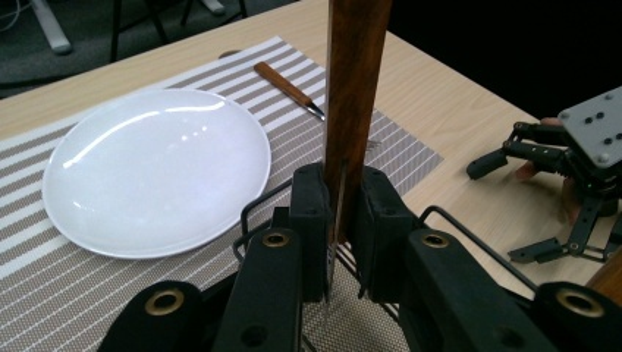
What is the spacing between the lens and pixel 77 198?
0.276 meters

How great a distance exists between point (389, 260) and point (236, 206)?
220 millimetres

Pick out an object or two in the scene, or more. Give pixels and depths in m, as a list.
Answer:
- wooden-handled utensil (355,110): 0.077 m

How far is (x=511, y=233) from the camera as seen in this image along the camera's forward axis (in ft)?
1.009

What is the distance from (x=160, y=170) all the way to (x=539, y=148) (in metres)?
0.364

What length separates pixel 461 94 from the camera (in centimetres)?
43.4

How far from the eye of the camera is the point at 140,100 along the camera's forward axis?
343 millimetres

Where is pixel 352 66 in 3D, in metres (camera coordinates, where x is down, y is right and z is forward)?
(-0.024, 0.009, 0.069)

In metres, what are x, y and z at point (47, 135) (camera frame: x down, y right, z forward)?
(-0.041, -0.271, 0.325)

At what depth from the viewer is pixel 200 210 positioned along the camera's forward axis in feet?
0.935

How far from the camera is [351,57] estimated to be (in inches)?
2.68

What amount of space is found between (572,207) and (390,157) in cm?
17.3

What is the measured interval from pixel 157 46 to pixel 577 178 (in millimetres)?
1605

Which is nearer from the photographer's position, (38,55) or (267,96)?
(267,96)

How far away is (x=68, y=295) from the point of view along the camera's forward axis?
237mm

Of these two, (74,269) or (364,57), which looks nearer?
(364,57)

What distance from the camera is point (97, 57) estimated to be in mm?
1364

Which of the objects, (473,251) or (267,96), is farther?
(267,96)
